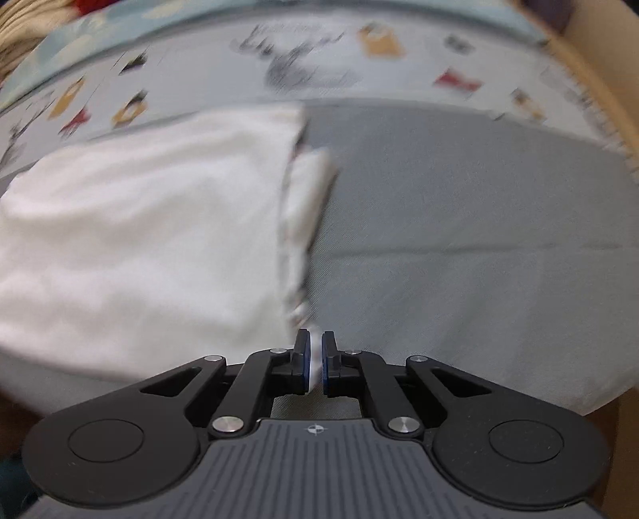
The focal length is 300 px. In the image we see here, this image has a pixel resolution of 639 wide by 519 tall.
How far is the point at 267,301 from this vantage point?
22.1 centimetres

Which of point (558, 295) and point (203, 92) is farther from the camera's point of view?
point (203, 92)

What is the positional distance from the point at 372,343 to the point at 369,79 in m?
0.332

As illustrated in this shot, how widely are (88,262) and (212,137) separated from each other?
186mm

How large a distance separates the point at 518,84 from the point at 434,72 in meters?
0.179

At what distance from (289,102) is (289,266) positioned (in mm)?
214

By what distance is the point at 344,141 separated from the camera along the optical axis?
0.293 meters

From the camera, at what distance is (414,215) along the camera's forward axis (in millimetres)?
260

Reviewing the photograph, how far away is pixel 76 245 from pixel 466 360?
379 mm

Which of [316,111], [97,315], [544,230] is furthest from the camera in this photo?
[316,111]

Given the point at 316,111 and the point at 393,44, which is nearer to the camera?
the point at 316,111

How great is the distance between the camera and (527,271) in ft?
0.783

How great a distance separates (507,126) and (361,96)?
20.7 cm

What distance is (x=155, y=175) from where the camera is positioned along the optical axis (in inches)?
10.51

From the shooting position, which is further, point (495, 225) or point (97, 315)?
point (495, 225)

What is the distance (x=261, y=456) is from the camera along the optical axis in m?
0.048

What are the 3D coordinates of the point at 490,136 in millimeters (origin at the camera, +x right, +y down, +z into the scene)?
(217, -165, 304)

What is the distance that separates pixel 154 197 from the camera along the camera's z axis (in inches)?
9.93

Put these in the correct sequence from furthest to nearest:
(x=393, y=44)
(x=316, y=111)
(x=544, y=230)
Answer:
(x=393, y=44) > (x=316, y=111) > (x=544, y=230)

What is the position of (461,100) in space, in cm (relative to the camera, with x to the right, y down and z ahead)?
(19.8, -23.0, 32.9)

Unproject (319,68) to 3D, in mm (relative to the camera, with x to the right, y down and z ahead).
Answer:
(3, -275, 348)

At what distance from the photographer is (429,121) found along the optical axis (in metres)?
0.308

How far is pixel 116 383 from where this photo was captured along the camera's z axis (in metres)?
0.201
